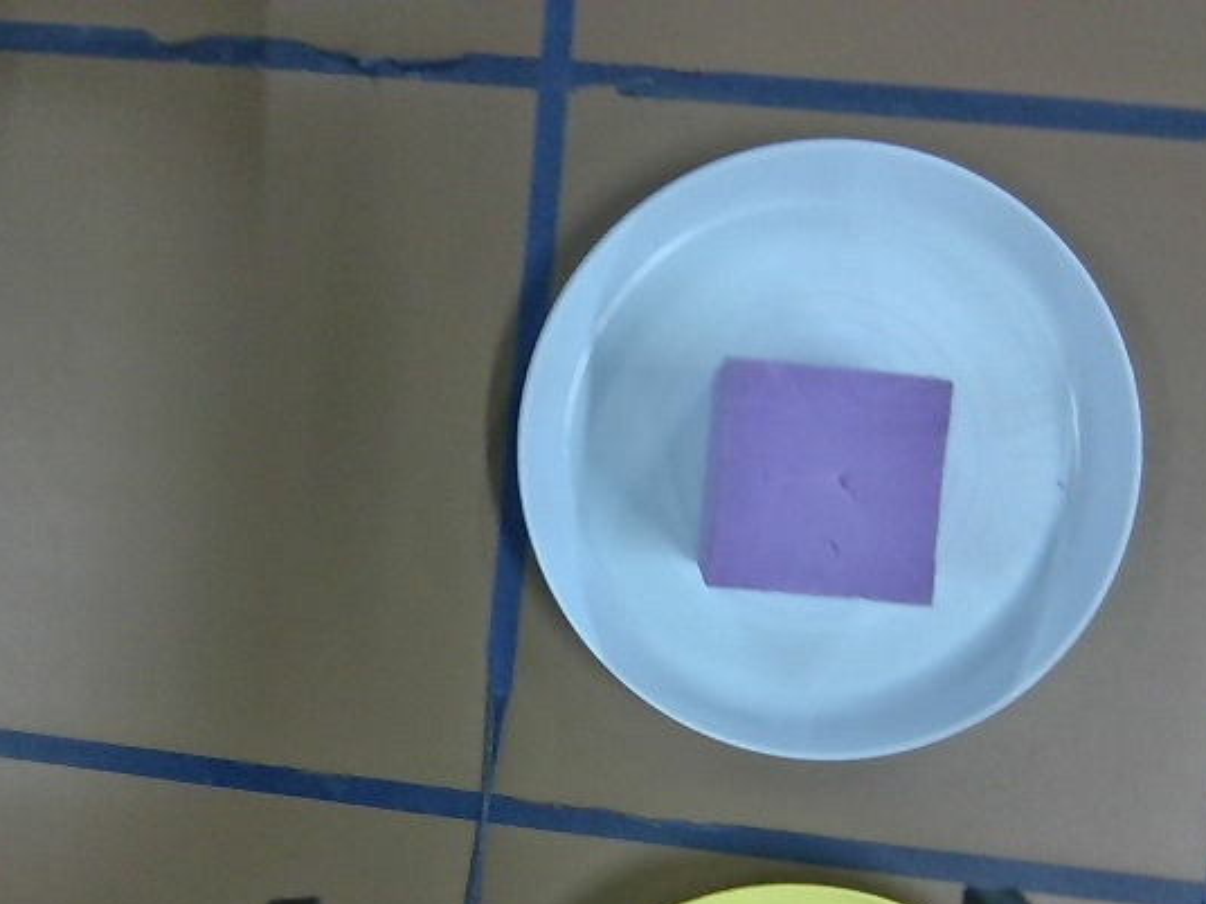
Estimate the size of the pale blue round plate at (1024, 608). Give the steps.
True size ≈ 19.5 cm
Edges: (518, 449), (1144, 449)
Apparent size = 1144 - 518 = 626 px
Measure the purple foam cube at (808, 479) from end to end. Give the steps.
True size ≈ 6.1 cm
Edges: (707, 470), (940, 492)
Apparent size = sqrt((940 - 707)^2 + (492 - 470)^2) = 234 px
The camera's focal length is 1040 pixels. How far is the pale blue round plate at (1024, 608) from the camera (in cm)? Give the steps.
Depth = focal length * true size / apparent size = 1040 * 19.5 / 626 = 32.4 cm
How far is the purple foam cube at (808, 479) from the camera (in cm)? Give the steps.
Depth = focal length * true size / apparent size = 1040 * 6.1 / 234 = 27.1 cm
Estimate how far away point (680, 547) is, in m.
0.340
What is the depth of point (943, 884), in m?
0.344
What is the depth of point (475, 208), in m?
0.341
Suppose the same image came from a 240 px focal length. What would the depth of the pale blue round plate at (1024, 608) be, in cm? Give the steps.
Depth = focal length * true size / apparent size = 240 * 19.5 / 626 = 7.5 cm
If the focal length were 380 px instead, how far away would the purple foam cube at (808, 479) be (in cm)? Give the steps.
Depth = focal length * true size / apparent size = 380 * 6.1 / 234 = 9.9 cm
